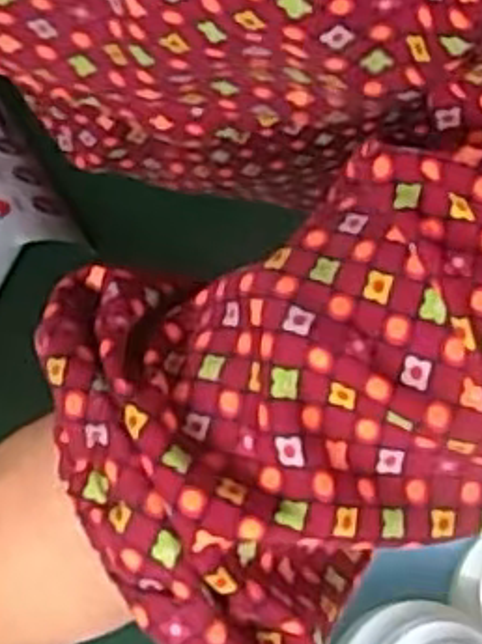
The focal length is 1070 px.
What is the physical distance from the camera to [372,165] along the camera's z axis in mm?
269

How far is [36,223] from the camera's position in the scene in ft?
1.832

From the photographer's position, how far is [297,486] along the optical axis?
10.40 inches

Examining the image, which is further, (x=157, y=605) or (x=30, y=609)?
(x=30, y=609)

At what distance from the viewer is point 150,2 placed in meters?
0.288

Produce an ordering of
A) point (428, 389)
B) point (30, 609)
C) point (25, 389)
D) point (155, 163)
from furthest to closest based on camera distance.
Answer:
point (25, 389)
point (155, 163)
point (30, 609)
point (428, 389)

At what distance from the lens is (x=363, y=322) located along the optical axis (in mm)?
263

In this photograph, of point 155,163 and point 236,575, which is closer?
point 236,575

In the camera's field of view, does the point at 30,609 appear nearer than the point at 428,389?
No

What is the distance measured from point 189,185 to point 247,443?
0.255m

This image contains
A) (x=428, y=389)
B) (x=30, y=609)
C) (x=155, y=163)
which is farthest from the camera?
(x=155, y=163)

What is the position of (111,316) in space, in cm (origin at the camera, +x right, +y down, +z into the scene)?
(-3.5, -0.2, 29.8)

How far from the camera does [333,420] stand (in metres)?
0.269

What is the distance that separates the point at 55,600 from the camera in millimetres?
297

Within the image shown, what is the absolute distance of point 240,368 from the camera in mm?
278

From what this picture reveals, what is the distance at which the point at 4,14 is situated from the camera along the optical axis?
32.3 cm

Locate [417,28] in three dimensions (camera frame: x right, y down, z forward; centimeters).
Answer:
(4.5, -7.6, 27.0)

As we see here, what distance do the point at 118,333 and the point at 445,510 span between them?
0.324 ft

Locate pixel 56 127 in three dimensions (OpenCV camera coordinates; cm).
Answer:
(-8.4, -8.9, 49.4)

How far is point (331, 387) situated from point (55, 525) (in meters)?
0.083

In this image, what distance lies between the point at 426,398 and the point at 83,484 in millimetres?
92

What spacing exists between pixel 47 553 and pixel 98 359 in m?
0.052

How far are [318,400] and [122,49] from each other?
4.99 inches
